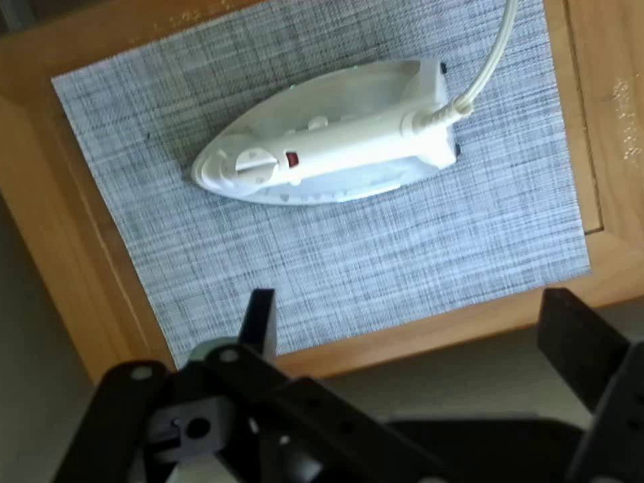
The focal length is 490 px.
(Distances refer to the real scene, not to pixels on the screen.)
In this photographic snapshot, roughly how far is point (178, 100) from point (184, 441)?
40.2cm

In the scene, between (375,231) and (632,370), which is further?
(375,231)

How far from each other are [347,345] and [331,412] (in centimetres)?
44.3

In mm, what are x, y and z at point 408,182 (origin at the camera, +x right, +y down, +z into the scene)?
(78, -53, 442)

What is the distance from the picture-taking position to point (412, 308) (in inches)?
19.91

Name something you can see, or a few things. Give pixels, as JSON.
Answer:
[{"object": "white cord", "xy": [492, 56]}]

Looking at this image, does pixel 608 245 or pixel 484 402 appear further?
pixel 484 402

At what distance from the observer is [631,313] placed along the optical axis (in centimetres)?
57.1

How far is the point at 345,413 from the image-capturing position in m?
0.09

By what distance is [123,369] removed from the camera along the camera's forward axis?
105 mm

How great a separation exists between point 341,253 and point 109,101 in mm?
264

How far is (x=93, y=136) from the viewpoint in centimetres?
47.4

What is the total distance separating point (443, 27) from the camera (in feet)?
1.40

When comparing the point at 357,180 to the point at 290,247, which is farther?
the point at 290,247

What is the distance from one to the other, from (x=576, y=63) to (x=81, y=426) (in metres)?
0.47

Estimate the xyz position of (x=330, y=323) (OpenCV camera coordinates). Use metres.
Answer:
(0.009, 0.086, 0.515)

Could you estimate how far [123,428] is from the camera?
3.52 inches

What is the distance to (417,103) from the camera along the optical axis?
0.34 metres
